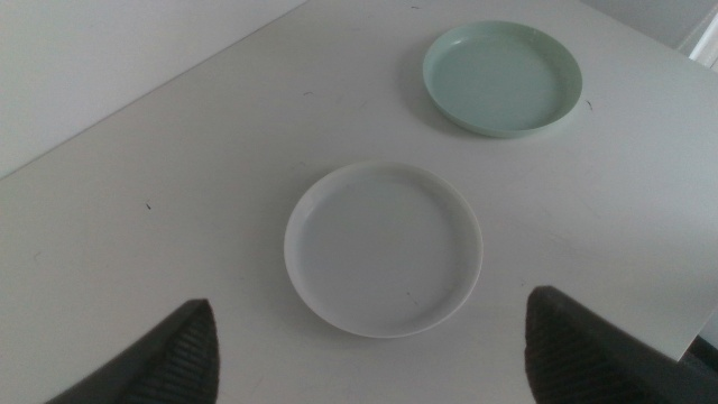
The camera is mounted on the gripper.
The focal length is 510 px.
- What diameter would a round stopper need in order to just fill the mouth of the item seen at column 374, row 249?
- ~19cm
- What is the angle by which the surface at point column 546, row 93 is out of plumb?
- ~87°
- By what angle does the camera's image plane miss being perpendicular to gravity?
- ~37°
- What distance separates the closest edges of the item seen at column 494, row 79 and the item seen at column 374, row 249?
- ~9cm
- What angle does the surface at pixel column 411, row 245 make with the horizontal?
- ~2°
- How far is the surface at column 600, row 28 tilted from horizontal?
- ~0°
